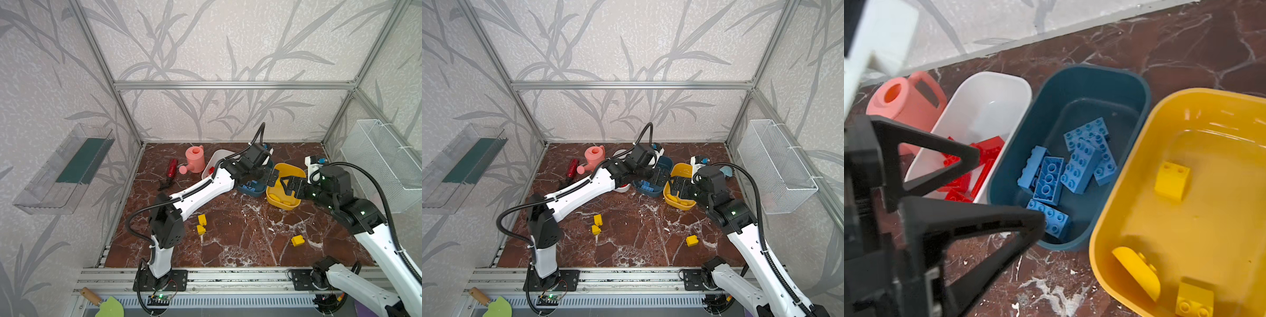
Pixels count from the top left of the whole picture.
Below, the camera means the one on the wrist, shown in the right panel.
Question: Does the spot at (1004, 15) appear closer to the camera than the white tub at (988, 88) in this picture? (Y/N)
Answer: N

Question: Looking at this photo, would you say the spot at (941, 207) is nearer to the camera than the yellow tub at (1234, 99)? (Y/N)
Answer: Y

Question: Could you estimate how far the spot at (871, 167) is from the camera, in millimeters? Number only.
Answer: 148

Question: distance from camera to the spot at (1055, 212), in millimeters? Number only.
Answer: 401

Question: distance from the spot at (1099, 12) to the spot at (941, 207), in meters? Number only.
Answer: 0.569

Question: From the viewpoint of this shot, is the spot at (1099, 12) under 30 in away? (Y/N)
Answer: Y

